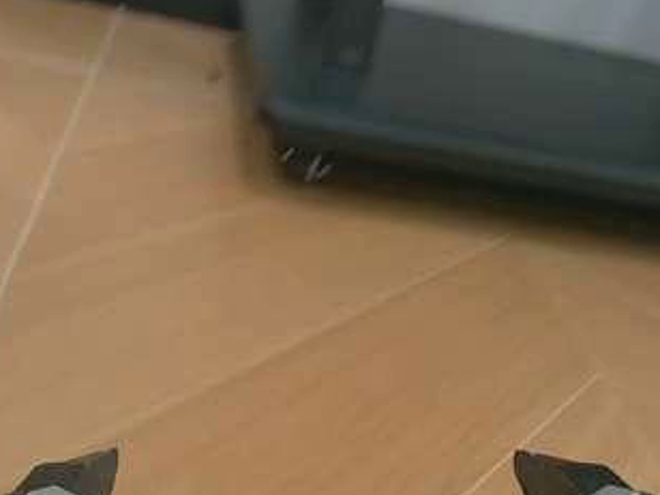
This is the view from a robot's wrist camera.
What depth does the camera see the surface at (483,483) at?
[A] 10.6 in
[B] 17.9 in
[B]
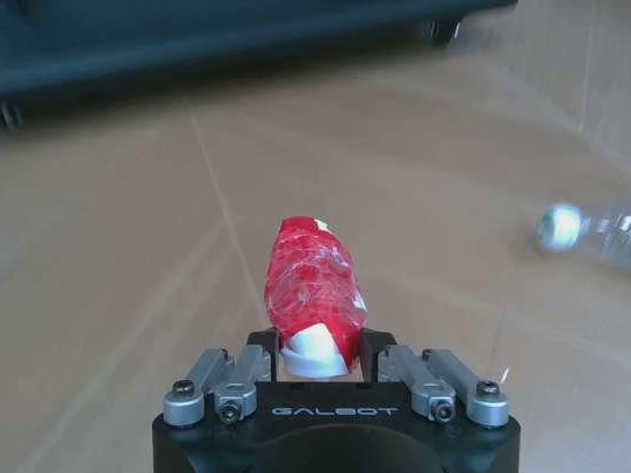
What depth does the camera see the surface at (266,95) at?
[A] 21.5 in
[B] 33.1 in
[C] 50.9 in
[A]
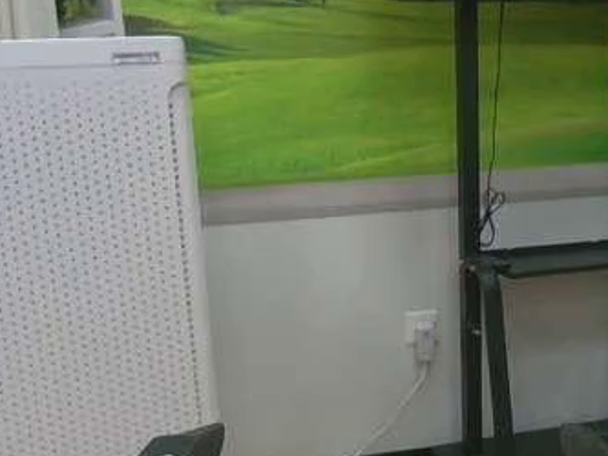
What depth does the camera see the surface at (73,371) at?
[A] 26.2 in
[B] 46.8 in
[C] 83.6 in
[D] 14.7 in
[B]
